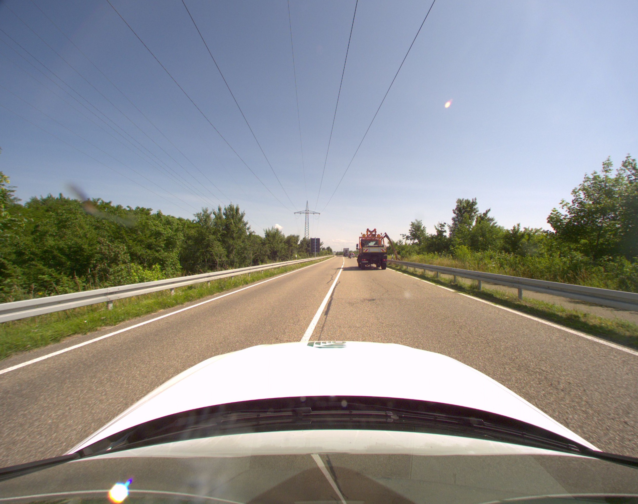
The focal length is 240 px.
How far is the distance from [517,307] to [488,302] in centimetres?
71

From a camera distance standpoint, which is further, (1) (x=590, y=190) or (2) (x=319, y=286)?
(1) (x=590, y=190)

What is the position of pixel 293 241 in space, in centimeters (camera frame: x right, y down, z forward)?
(-679, -208, 5350)

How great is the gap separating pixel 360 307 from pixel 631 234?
44.5 ft

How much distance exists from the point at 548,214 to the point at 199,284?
763 inches

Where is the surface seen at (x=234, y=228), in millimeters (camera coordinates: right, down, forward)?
(-9763, -2399, 26289)

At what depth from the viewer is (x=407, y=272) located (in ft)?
56.0

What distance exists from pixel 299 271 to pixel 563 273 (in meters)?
15.4

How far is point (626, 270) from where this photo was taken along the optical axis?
25.0 feet

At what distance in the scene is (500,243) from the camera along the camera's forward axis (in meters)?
23.2

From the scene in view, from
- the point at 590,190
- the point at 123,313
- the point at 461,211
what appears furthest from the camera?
the point at 461,211

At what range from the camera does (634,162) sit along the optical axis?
10396 mm

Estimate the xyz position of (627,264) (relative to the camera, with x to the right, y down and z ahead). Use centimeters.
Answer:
(962, 43, 755)

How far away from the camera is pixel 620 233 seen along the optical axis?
1161 centimetres

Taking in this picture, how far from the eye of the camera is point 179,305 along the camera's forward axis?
7154 millimetres

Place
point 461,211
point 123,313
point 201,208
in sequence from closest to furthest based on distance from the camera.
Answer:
point 123,313
point 201,208
point 461,211

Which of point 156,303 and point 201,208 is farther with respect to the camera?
point 201,208

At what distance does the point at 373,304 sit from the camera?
23.0 ft

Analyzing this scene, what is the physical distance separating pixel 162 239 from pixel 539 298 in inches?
766

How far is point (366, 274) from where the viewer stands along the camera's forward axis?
16683mm

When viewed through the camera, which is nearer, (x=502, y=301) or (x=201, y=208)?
(x=502, y=301)

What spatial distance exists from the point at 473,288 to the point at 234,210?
82.3 ft

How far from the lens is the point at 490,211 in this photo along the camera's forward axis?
117 ft
